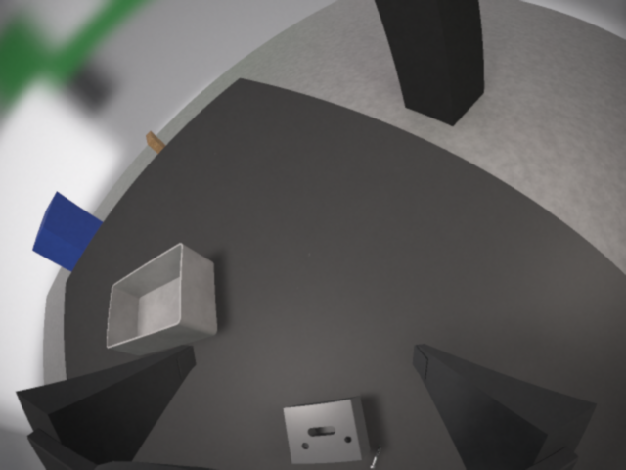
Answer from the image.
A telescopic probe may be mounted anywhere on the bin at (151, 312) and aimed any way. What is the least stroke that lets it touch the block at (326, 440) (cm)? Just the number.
16
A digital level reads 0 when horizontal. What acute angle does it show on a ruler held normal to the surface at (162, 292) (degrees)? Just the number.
89
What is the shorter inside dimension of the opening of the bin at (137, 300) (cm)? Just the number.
12
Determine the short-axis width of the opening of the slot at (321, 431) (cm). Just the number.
1
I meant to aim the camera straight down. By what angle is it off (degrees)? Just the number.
37
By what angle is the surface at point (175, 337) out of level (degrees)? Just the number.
90
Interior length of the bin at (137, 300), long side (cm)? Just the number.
21
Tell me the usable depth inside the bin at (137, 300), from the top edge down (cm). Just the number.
7
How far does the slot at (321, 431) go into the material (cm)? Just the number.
2
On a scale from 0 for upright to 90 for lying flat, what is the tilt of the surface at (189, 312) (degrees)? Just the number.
0
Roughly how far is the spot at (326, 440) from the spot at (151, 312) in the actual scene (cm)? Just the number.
39
